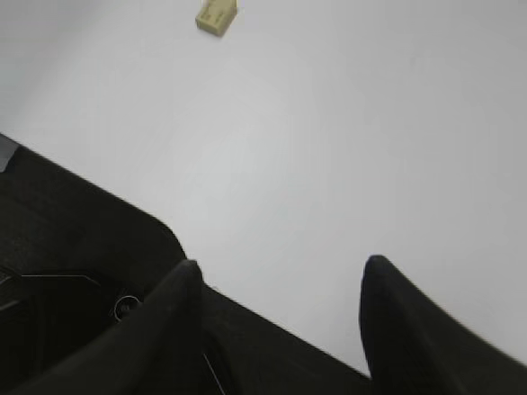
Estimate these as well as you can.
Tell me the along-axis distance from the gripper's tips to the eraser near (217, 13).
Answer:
29.1 cm
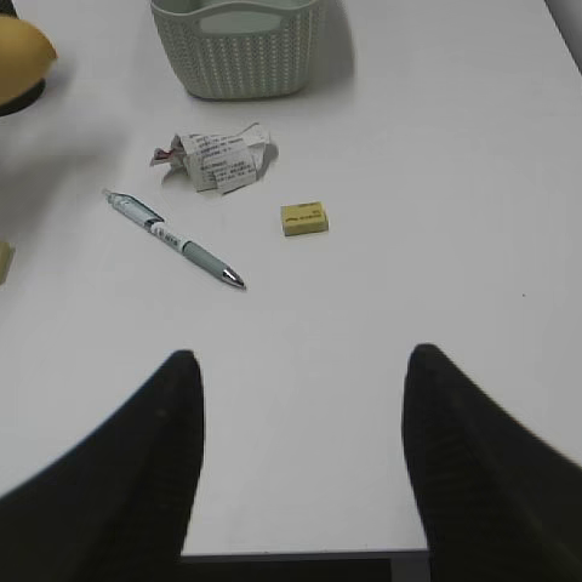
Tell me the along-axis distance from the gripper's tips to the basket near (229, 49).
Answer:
41.9 cm
